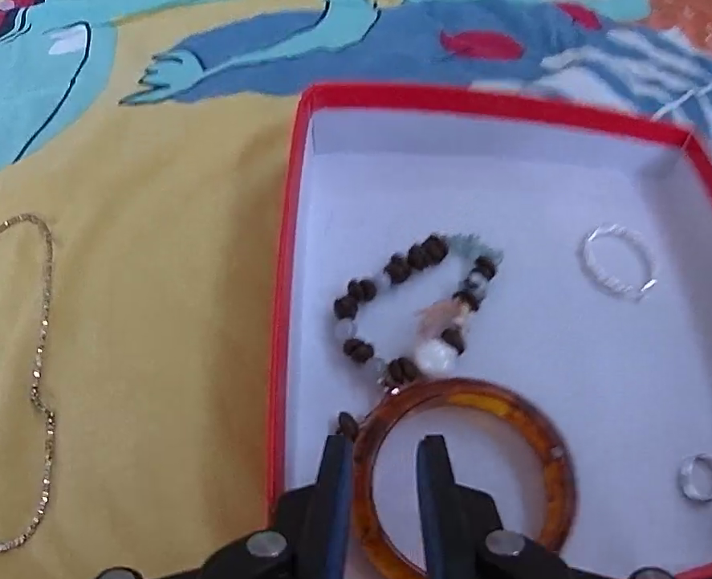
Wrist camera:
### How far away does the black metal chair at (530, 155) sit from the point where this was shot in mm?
I don't see any black metal chair in this image.

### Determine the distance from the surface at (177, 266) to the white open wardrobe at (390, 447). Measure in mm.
I don't see the white open wardrobe anywhere in the frame.

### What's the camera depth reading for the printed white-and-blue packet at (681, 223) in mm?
This image doesn't seem to have a printed white-and-blue packet in it.

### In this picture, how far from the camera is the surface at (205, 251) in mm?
Approx. 201 mm

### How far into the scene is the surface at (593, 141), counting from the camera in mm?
Approx. 222 mm

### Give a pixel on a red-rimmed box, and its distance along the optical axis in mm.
(553, 110), 213 mm

